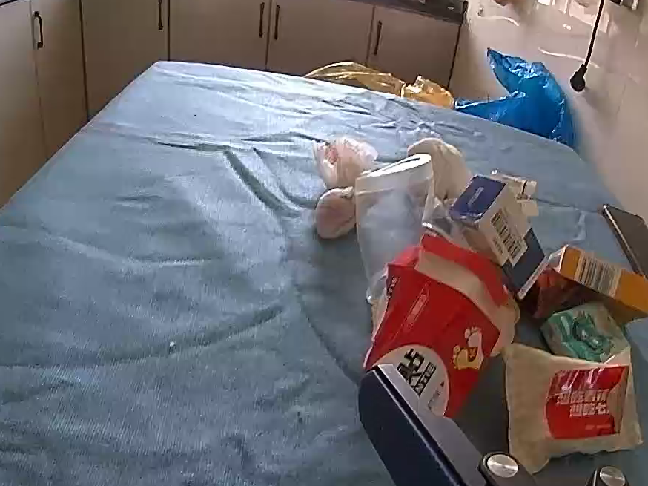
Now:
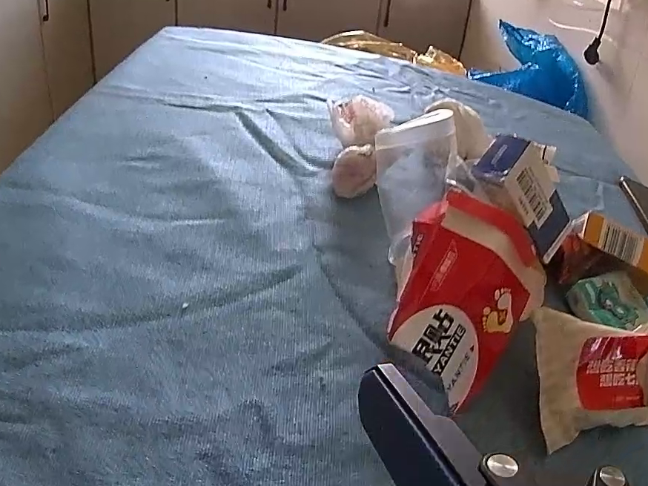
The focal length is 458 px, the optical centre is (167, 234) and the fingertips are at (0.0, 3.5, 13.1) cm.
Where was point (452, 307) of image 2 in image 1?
[423, 347]
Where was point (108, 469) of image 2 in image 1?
out of view
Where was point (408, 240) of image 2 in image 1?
[383, 281]
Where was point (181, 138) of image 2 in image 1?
[170, 178]
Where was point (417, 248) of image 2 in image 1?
[391, 291]
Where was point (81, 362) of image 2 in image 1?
[74, 397]
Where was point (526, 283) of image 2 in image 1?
[497, 321]
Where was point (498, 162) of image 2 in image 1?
[474, 204]
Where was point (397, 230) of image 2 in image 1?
[375, 270]
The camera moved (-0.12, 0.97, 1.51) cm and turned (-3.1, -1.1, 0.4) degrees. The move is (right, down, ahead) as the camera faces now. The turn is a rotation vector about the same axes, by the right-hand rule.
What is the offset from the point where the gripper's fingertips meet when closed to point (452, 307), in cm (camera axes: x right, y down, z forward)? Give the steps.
Match in image 1: (423, 347)
Lens distortion: too large to triangulate
Estimated depth: about 17.4 cm
Right of the camera: about 12.8 cm
Down from the camera: about 3.3 cm
Offset = (right, down, depth) - fingertips = (12.8, 3.3, 17.4) - (0.0, 3.5, 13.1) = (12.8, -0.2, 4.3) cm
Between the fingers? no
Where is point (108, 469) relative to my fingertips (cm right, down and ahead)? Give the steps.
Match in image 1: out of view, so can't triangulate
Estimated depth: about 15.9 cm
Right of the camera: about -2.3 cm
Down from the camera: about 9.0 cm
Offset = (right, down, depth) - fingertips = (-2.3, 9.0, 15.9) - (0.0, 3.5, 13.1) = (-2.3, 5.5, 2.8) cm
Between the fingers? no
